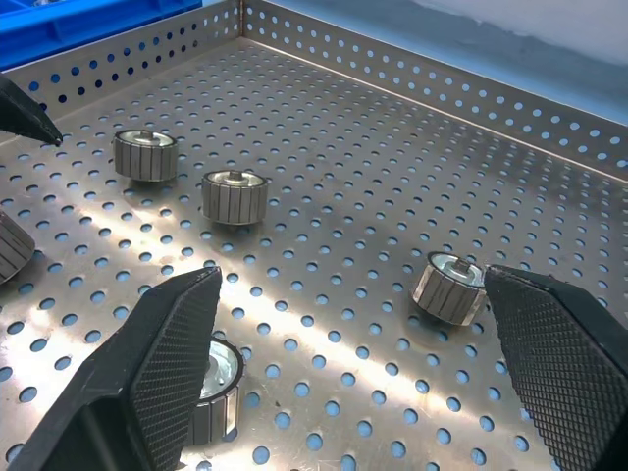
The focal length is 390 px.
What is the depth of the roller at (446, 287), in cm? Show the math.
True span ≈ 3.3 cm
Edges: (422, 277), (483, 303)
Apparent span = √((483 - 422)² + (303 - 277)²) = 66 px
Depth = focal length × true span / apparent span = 390 × 3.3 / 66 = 19.5 cm
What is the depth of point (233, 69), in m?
0.402
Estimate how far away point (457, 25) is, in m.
0.612
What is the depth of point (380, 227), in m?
0.268
